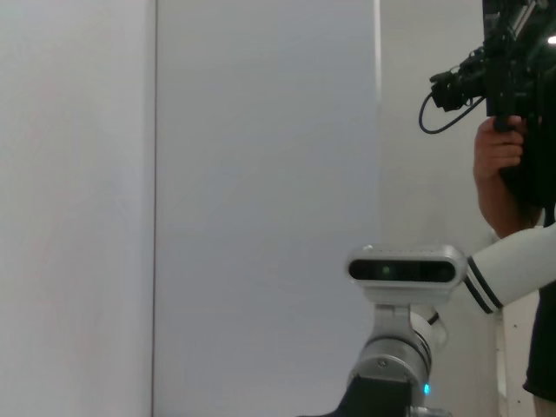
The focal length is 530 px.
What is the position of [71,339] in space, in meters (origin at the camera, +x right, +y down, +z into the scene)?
(-0.263, 0.168, 0.700)

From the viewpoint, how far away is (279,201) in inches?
34.33

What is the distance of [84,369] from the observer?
0.726m

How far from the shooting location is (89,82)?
2.498 ft

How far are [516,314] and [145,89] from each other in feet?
4.468

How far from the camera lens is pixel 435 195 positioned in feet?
5.680

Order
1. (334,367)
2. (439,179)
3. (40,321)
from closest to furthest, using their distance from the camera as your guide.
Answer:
(40,321) < (334,367) < (439,179)

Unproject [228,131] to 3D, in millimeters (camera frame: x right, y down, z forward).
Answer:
(-74, -135, 900)

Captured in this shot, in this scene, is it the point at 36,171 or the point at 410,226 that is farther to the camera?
the point at 410,226

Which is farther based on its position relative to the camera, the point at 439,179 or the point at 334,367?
the point at 439,179

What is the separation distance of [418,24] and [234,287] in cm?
130.7

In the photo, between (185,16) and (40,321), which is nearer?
(40,321)

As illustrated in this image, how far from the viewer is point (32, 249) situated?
2.067 ft

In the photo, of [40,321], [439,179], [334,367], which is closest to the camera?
[40,321]

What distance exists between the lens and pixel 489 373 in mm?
1666

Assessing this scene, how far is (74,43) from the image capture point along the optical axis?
72.9 cm

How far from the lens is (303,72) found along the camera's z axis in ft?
2.863

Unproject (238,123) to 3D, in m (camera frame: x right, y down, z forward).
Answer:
(-0.057, -0.148, 0.896)

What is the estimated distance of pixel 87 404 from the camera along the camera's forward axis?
0.730 metres

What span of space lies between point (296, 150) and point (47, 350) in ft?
1.533

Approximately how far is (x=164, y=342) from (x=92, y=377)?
0.183 m

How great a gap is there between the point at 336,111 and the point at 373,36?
13.3cm

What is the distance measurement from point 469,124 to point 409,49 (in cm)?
32.7
